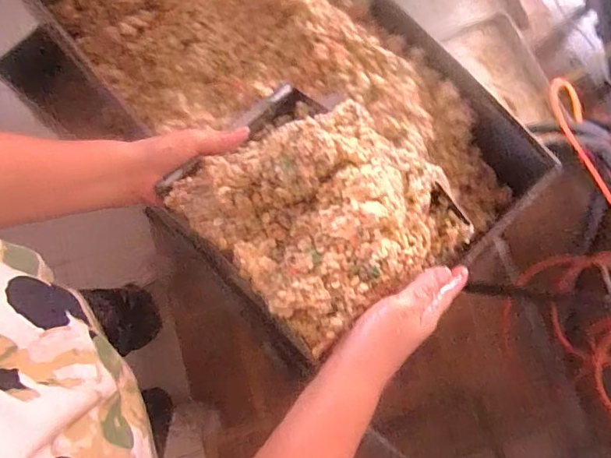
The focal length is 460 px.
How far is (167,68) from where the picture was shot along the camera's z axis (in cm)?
72.1

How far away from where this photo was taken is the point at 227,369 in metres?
1.247

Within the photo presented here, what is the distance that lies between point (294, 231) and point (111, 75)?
0.497 metres

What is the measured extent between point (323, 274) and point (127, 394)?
0.626ft

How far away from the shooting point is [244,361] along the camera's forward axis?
4.111ft

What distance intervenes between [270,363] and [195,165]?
882mm

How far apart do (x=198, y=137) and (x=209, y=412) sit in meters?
0.951

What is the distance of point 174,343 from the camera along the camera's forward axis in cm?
124.2

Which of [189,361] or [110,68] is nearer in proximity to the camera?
[110,68]

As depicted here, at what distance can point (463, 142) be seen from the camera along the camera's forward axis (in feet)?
2.539

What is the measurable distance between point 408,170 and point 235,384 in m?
0.961

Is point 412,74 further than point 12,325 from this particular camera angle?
Yes

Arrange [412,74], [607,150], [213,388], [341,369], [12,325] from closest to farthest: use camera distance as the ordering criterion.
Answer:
[12,325], [341,369], [412,74], [607,150], [213,388]

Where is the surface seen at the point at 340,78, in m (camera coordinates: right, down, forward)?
(0.054, -0.231, 0.712)

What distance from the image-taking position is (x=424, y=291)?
0.394 meters

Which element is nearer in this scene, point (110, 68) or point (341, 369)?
point (341, 369)

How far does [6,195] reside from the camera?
420 mm

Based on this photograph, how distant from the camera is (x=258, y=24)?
0.729 metres

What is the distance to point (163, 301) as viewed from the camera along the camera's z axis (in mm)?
1237

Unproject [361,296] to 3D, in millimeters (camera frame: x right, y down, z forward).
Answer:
(49, 59, 407)

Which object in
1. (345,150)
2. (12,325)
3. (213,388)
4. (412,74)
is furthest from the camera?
(213,388)

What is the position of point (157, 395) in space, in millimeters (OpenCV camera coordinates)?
(-387, 436, 1219)

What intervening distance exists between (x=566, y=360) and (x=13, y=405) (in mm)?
918
